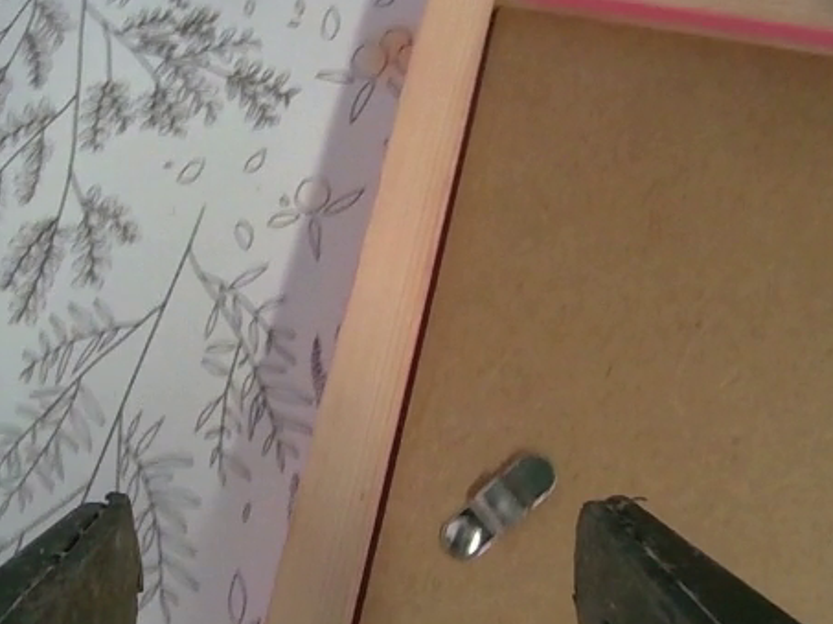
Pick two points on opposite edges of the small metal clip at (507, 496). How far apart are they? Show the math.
Real span: about 2.4 cm
Opposite edges: (447, 551), (547, 461)
Apparent span = sqrt((547 - 447)^2 + (551 - 461)^2) = 135 px
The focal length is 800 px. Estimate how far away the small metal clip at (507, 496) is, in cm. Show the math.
Depth = focal length * real span / apparent span = 800 * 2.4 / 135 = 14.2 cm
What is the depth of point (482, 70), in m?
0.17
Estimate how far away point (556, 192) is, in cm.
16.1
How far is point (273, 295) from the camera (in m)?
0.17
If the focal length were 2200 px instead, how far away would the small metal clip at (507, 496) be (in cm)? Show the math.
Depth = focal length * real span / apparent span = 2200 * 2.4 / 135 = 39.1 cm
